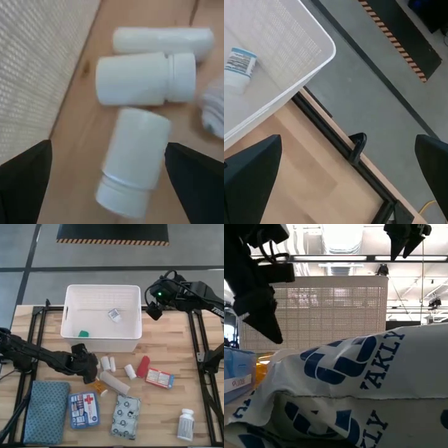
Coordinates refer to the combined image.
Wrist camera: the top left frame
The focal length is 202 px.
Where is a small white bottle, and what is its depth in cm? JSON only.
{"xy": [134, 159], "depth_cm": 13.7}
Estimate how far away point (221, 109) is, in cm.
12.7
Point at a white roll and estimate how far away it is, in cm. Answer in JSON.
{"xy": [162, 40], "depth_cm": 15.8}
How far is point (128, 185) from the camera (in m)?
0.136
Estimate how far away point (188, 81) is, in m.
0.143
